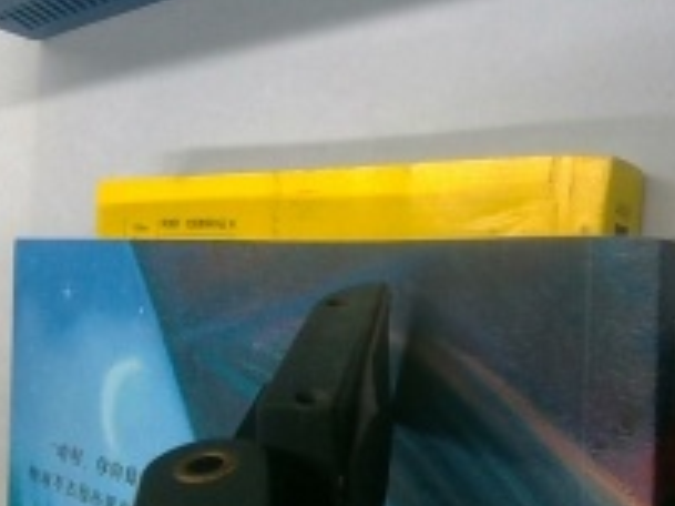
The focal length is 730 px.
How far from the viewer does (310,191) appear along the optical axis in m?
0.15

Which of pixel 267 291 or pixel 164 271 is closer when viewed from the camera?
pixel 267 291

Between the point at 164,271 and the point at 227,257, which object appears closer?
the point at 227,257

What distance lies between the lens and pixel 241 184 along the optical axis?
16.8cm

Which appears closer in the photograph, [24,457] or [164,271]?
[164,271]

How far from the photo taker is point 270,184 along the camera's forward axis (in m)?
0.16

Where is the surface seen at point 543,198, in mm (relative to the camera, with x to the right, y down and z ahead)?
(34, -9, 115)

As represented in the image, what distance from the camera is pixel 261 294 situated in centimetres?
11.7

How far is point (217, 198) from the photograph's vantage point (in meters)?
0.17

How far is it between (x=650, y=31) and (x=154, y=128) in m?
0.16

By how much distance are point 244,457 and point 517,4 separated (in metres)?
0.11

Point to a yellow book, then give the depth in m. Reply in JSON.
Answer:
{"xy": [370, 198], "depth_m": 0.140}

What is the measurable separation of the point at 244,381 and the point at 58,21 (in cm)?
19.6

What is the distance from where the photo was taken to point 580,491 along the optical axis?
0.245 ft

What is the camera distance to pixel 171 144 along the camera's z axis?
0.741 feet

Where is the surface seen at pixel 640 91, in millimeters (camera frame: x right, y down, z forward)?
(53, -29, 122)

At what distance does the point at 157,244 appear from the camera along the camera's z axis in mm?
151
